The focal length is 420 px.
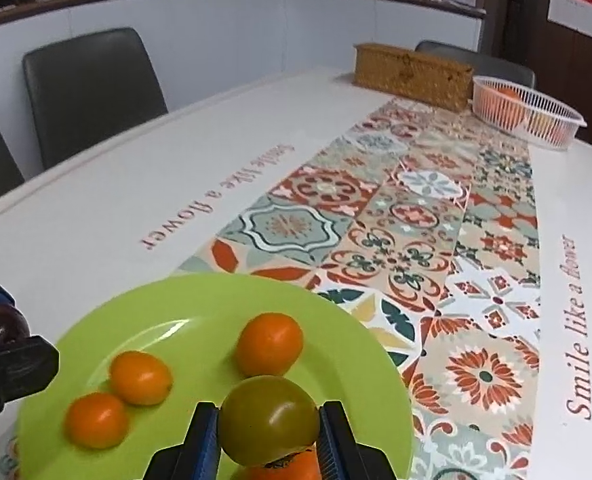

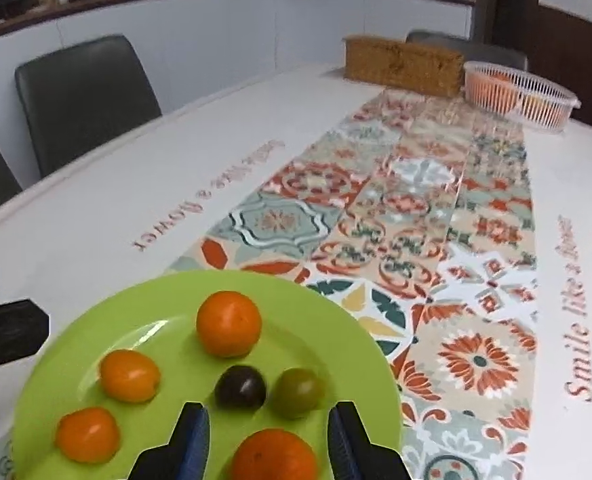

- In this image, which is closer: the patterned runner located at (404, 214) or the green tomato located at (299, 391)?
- the green tomato
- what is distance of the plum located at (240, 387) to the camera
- around 20.9 centimetres
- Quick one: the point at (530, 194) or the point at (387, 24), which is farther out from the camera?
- the point at (387, 24)
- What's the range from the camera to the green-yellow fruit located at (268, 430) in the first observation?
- around 10.3 centimetres
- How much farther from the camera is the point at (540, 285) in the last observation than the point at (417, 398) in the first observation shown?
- 8.4 centimetres
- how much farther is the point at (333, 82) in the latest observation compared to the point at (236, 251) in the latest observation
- around 51.7 centimetres
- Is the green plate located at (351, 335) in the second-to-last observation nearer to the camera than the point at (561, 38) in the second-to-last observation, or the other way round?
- the green plate located at (351, 335) in the second-to-last observation
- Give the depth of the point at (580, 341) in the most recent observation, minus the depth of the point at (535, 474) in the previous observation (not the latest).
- 7.5 centimetres
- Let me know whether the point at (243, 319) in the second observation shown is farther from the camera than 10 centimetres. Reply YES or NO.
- YES
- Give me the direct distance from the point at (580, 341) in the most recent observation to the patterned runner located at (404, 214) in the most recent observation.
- around 20.8 centimetres
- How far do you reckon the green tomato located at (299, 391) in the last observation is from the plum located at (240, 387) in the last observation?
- around 3.1 centimetres
